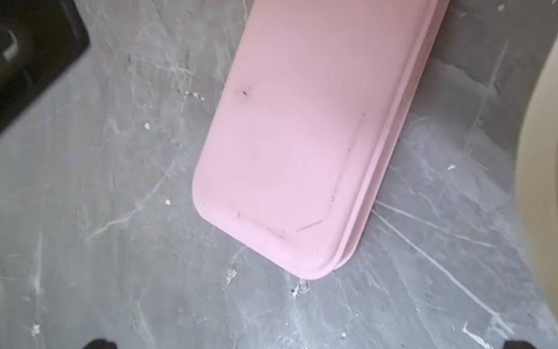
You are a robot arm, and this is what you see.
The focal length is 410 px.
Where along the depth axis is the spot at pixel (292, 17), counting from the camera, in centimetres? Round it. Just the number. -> 20
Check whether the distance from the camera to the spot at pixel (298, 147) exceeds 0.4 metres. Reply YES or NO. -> NO
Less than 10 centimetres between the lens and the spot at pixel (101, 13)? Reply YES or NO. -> NO
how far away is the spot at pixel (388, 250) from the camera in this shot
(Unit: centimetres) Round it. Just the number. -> 20
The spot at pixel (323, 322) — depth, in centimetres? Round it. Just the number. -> 22
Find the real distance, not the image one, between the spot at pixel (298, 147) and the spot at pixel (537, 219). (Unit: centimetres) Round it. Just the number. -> 11
